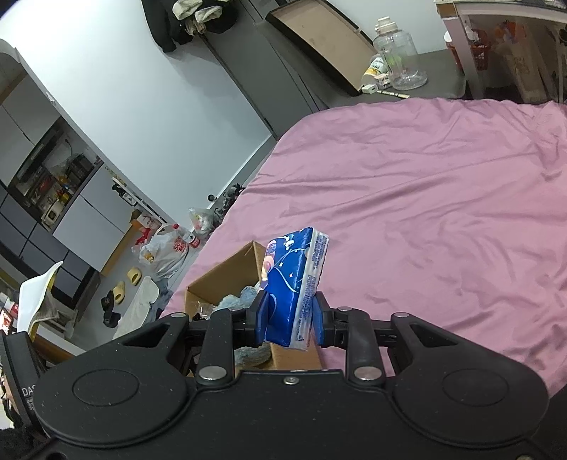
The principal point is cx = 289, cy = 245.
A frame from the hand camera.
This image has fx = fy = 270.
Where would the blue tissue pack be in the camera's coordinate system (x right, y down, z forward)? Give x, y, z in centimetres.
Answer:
(0.1, 1.7, 13.2)
